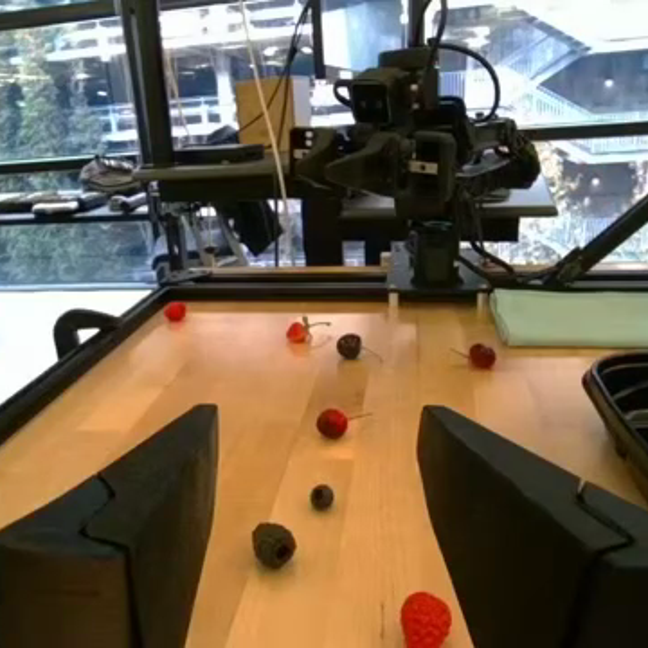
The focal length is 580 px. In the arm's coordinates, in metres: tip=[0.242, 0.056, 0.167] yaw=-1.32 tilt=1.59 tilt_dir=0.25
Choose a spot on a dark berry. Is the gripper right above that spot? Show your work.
Dark berry: at (323, 494)
Going straight down, the gripper lands: below the image
Gap right in the image ≈ 0.014 m
Gap up in the image ≈ 0.243 m
Image right, in the arm's axes = (cos(yaw), sin(yaw)) = (cos(-1.32), sin(-1.32)) = (0.248, -0.969)
Image up, in the arm's axes = (-sin(yaw), cos(yaw)) = (0.969, 0.248)
Move = gap right * image right + gap up * image up = 0.014 * (0.248, -0.969) + 0.243 * (0.969, 0.248) = (0.239, 0.047) m
Target = tip + move = (0.242, 0.056) + (0.239, 0.047) = (0.481, 0.103) m
Length of the move = sqrt(0.239^2 + 0.047^2) = 0.244 m
Lined up (within 0.02 m)? 0.244 >= 0.02, so no
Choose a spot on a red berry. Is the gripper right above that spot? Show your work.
Red berry: at (330, 422)
Going straight down, the gripper lands: below the image
Gap right in the image ≈ 0.027 m
Gap up in the image ≈ 0.336 m
Image right, in the arm's axes = (cos(yaw), sin(yaw)) = (cos(-1.32), sin(-1.32)) = (0.248, -0.969)
Image up, in the arm's axes = (-sin(yaw), cos(yaw)) = (0.969, 0.248)
Move = gap right * image right + gap up * image up = 0.027 * (0.248, -0.969) + 0.336 * (0.969, 0.248) = (0.332, 0.057) m
Target = tip + move = (0.242, 0.056) + (0.332, 0.057) = (0.574, 0.113) m
Length of the move = sqrt(0.332^2 + 0.057^2) = 0.337 m
Lined up (within 0.02 m)? 0.337 >= 0.02, so no
